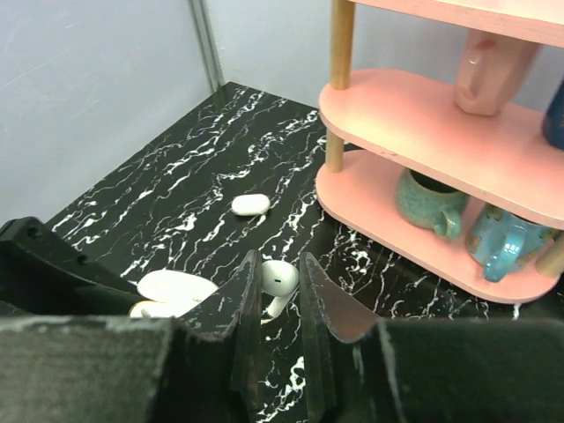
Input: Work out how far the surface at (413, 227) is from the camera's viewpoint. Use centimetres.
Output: 54.2
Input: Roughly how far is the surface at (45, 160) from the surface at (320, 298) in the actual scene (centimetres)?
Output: 72.2
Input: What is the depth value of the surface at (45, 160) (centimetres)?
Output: 63.7
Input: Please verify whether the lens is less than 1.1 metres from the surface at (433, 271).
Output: yes
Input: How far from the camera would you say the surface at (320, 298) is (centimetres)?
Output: 9.2
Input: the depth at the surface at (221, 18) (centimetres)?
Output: 78.0
